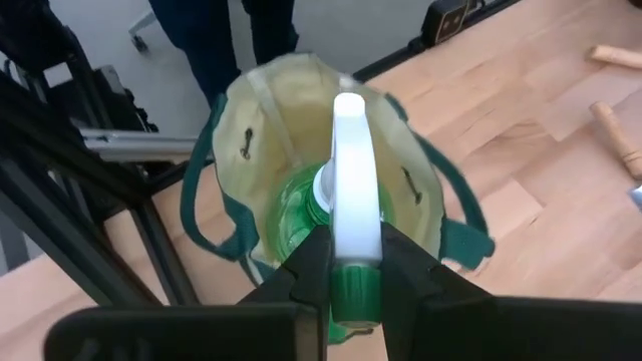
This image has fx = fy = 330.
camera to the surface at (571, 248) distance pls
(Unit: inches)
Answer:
The depth is 13.2 inches.
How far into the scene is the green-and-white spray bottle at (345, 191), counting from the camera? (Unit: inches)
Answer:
Approximately 4.0 inches.
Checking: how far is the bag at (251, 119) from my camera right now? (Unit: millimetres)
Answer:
Approximately 265 millimetres.
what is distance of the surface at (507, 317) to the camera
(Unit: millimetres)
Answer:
Estimated at 39 millimetres.
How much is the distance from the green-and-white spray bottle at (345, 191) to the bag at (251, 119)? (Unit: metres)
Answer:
Straight line: 0.182 metres.
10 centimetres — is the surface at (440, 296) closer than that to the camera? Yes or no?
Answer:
Yes
